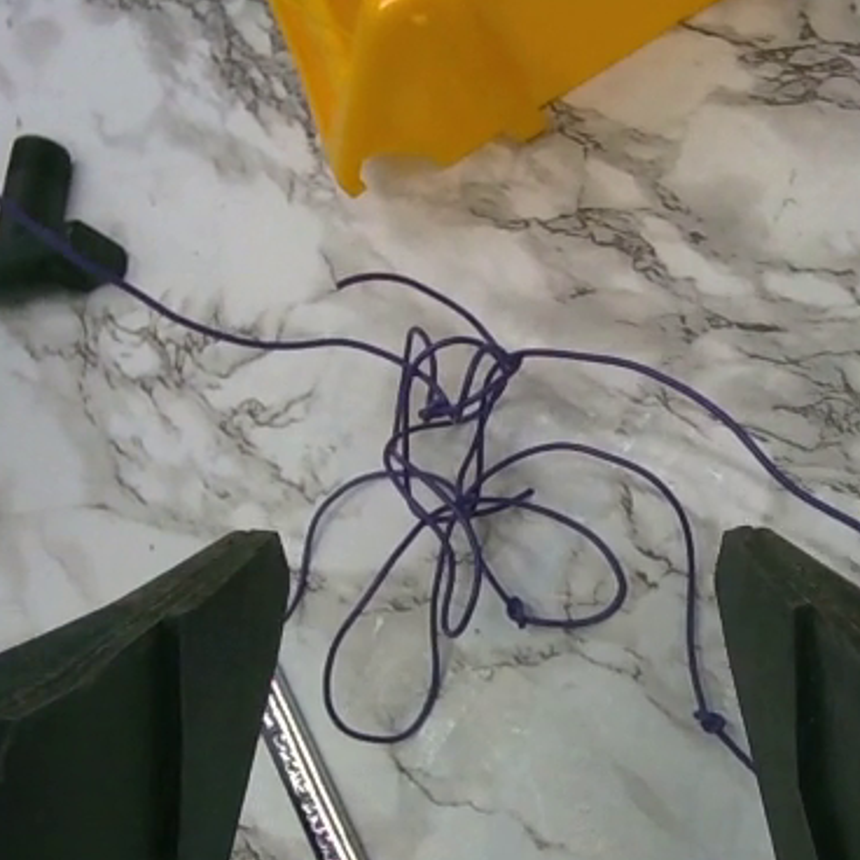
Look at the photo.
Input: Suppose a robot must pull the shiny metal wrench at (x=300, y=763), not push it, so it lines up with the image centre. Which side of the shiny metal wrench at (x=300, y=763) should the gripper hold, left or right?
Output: right
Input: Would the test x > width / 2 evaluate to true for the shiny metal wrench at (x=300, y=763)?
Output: no
